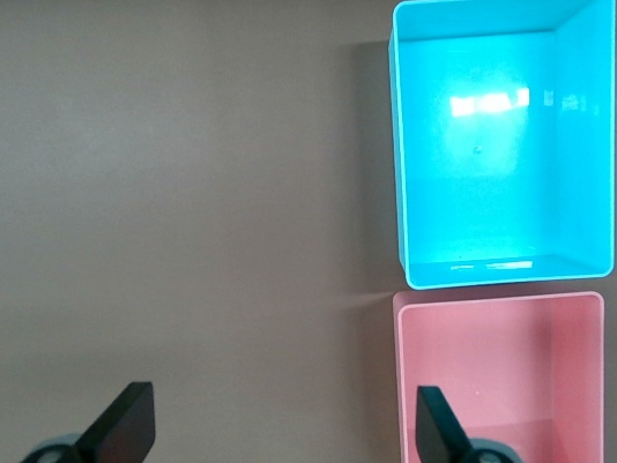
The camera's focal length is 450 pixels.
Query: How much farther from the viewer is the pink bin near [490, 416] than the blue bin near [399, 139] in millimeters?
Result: 111
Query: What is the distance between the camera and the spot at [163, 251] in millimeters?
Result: 618
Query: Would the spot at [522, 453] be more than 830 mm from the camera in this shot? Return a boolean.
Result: False
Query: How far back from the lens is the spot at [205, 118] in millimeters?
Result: 600
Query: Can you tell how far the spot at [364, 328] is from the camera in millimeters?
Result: 620
